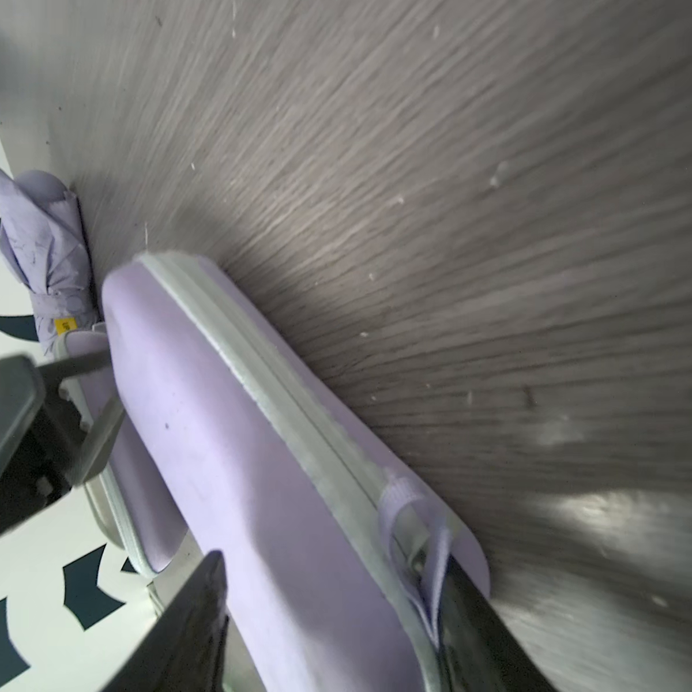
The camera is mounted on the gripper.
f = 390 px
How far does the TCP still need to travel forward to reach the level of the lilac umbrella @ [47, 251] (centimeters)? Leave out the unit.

25.0

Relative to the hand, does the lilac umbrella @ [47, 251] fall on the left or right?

left

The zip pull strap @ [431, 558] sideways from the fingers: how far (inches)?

right: 0.8

